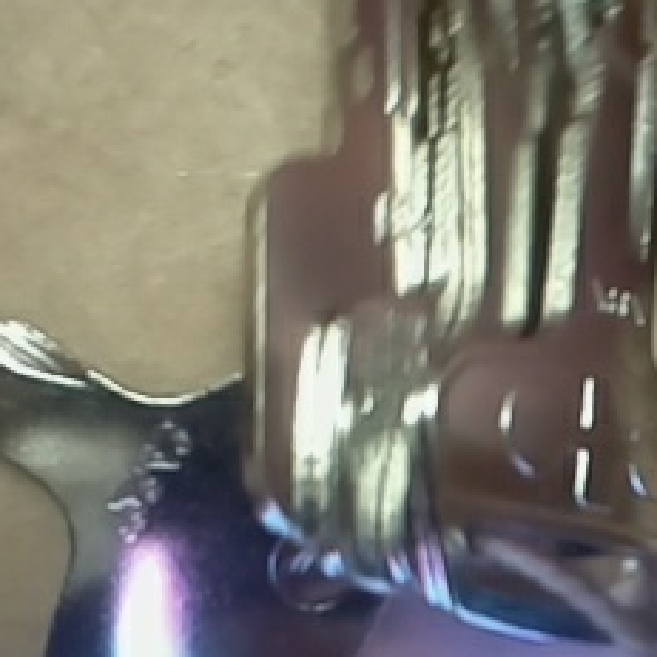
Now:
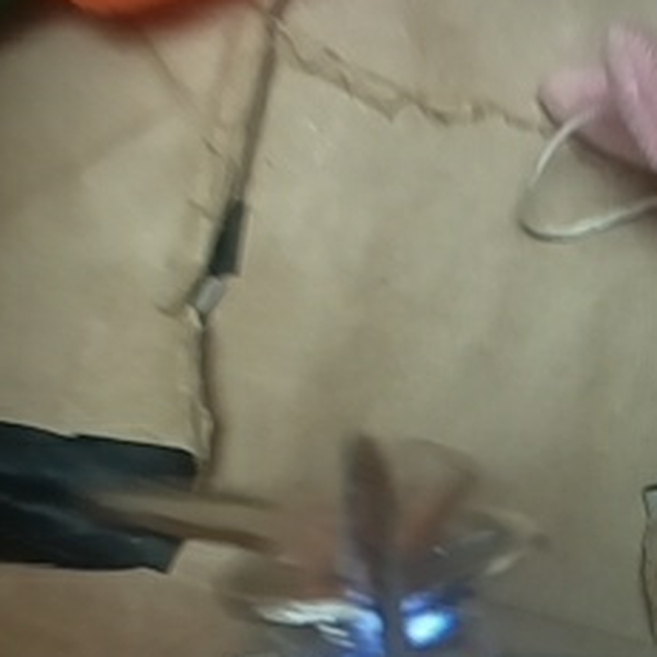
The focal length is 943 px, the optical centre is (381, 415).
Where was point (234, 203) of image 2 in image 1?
out of view
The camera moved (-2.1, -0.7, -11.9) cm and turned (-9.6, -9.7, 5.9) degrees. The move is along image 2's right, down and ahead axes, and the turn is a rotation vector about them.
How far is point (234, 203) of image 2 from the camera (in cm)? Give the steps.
Same point in image 1: out of view, so can't triangulate
Estimated depth ≈ 17.6 cm
